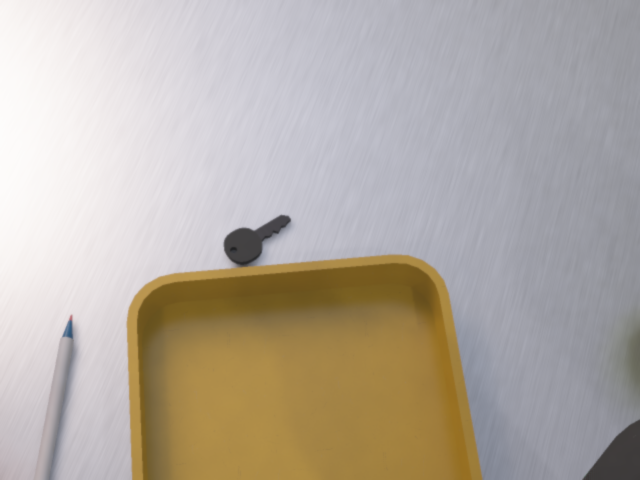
Prompt: Distance of the key located at 251,240 from the lens? Round it.
Response: 25 inches

Prompt: Please give distance of the point at 621,333 from the point at 433,152. Round it.
Response: 6 inches

Prompt: How far do you reckon the key located at 251,240 is from the point at 470,467? Round it.
Response: 7 inches

Prompt: At what distance from the camera does the point at 349,247 appear? Round it.
Response: 25 inches

Prompt: camera to the point at 258,297 distance pls
Round it.
Response: 24 inches

